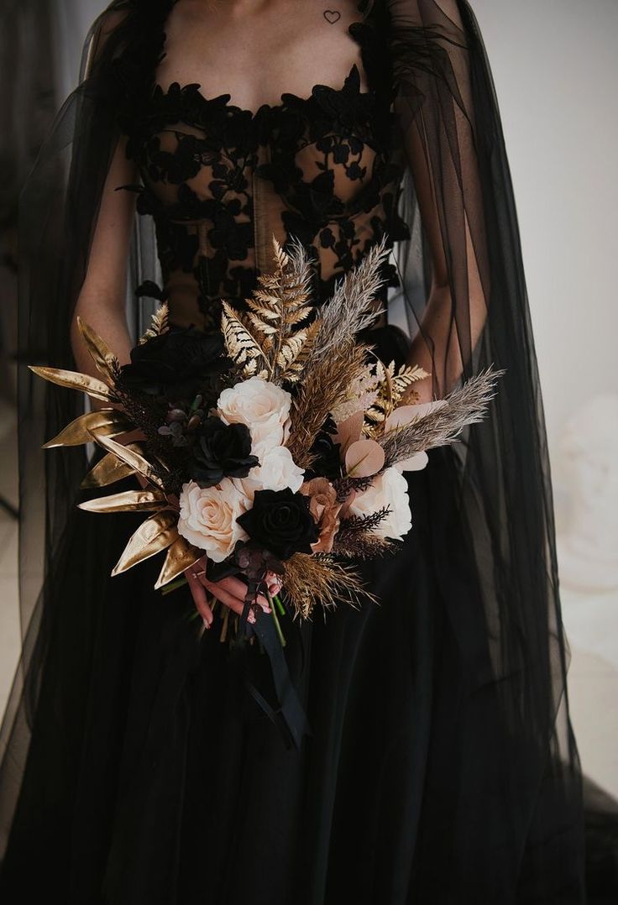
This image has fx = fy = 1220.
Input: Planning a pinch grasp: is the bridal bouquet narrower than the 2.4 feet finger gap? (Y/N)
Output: Y.
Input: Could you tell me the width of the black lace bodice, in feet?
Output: 1.0 feet.
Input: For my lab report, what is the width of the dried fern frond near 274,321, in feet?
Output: 0.3 feet.
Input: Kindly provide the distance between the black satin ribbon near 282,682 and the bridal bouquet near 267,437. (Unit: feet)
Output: 0.9 feet.
